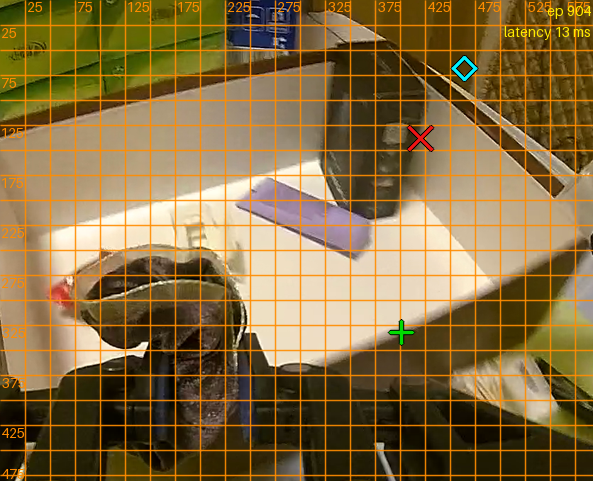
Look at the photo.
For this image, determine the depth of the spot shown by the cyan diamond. 44.1 in.
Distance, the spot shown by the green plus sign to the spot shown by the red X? 9.8 in.
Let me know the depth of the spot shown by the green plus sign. 9.3 in.
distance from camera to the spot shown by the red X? 17.4 in.
